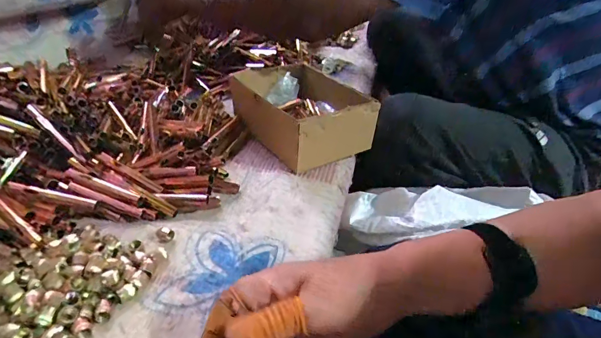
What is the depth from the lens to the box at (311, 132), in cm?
54.1
